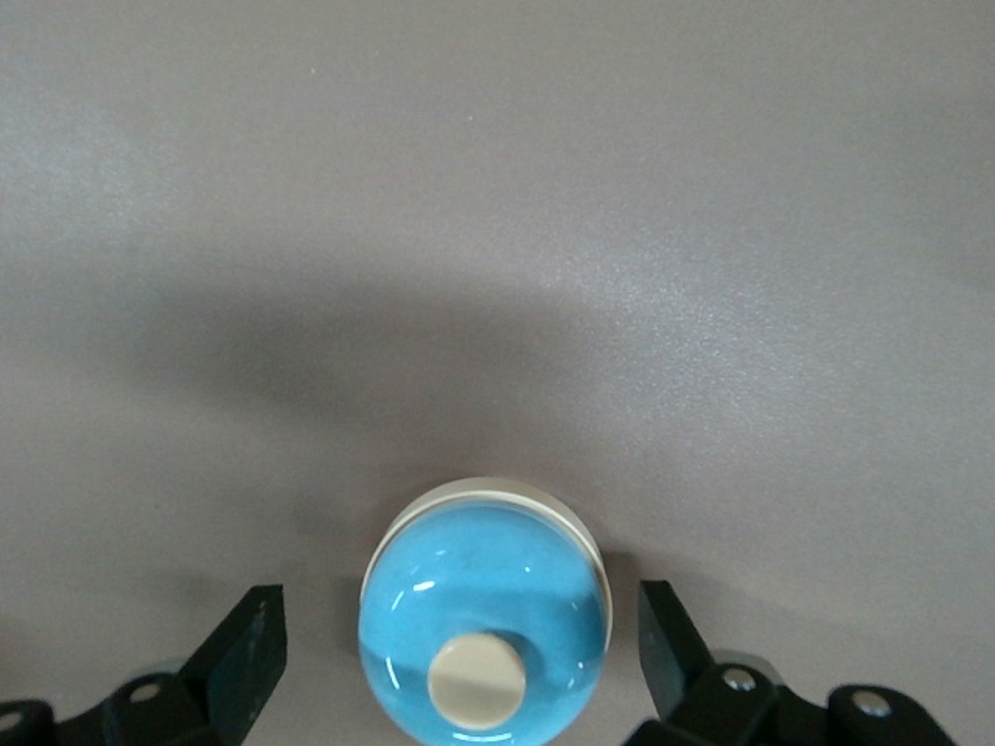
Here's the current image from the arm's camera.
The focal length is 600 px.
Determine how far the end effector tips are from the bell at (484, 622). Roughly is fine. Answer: approximately 4 centimeters
